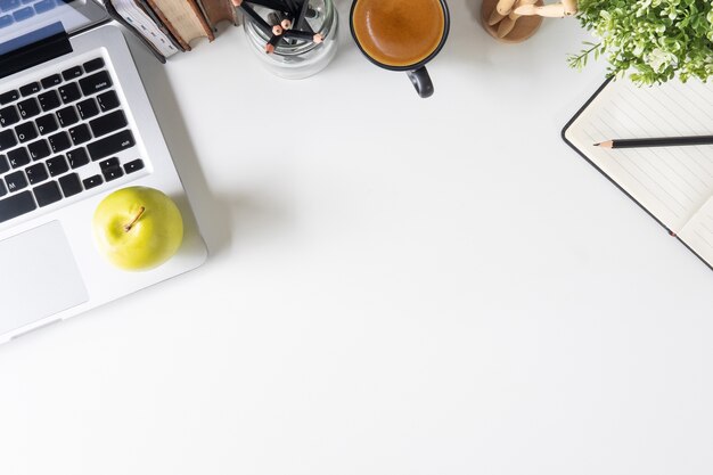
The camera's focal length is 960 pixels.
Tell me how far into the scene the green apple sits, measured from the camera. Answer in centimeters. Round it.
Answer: I'd say 81 centimetres.
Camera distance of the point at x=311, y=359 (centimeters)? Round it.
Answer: The point at x=311, y=359 sits about 89 centimetres away.
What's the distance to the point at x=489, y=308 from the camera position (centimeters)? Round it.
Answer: Somewhere near 89 centimetres.
